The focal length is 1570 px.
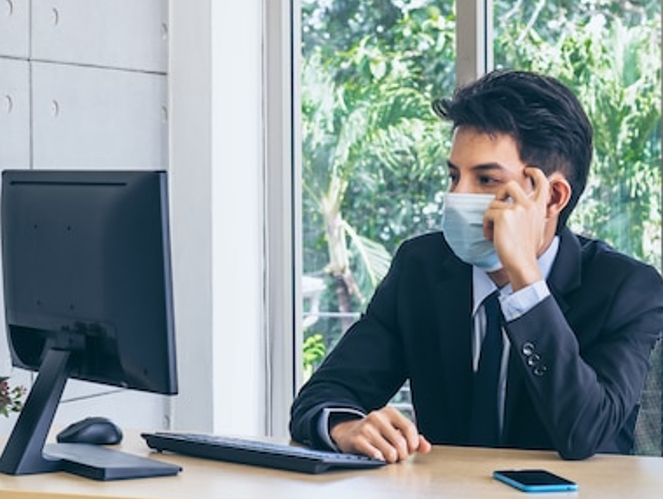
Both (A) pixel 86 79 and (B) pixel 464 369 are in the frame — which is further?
(A) pixel 86 79

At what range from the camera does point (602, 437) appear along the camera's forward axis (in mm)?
2401

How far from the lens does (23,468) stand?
7.63ft

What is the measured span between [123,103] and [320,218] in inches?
27.5

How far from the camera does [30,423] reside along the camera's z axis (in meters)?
2.34

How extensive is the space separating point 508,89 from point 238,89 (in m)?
1.56

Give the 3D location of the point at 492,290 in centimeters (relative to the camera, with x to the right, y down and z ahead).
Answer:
(27, 7, 261)

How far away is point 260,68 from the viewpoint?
166 inches

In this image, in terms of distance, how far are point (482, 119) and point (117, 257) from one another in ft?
2.25

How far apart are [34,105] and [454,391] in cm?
128

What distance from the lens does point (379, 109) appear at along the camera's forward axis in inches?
163

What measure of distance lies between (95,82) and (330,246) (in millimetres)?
862

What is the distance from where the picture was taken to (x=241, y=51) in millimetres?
4116

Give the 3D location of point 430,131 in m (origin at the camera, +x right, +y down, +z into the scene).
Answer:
(0.26, -0.31, 4.07)

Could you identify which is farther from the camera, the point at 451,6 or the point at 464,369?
the point at 451,6

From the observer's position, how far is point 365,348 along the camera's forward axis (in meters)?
2.72

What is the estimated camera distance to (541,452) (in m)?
2.45

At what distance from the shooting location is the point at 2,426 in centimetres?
329

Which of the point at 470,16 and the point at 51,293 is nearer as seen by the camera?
the point at 51,293

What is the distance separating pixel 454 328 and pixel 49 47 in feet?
4.33

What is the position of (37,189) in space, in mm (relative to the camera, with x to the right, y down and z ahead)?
(-461, -94, 2467)
